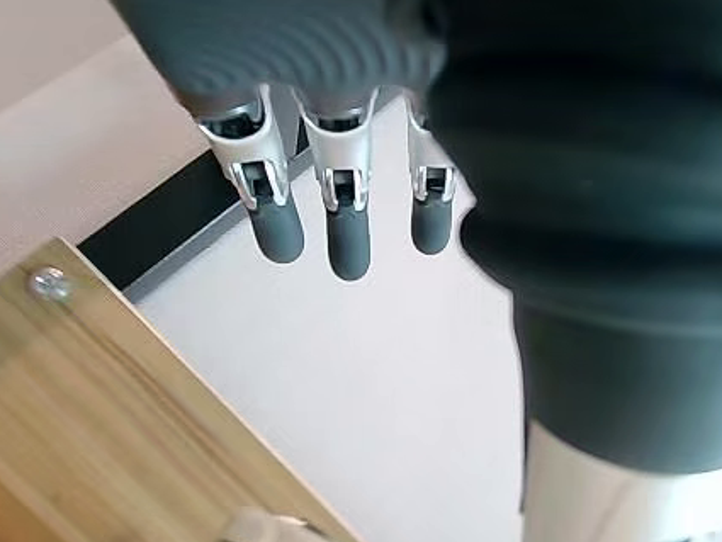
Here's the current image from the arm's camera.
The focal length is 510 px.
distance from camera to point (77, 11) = 17.7 centimeters
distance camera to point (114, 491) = 12.4 centimeters
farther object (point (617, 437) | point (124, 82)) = Point (124, 82)
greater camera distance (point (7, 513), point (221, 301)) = Point (221, 301)
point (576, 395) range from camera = 6.3 centimeters
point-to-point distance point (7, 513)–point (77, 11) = 14.9 centimeters
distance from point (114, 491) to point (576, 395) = 11.3 centimeters
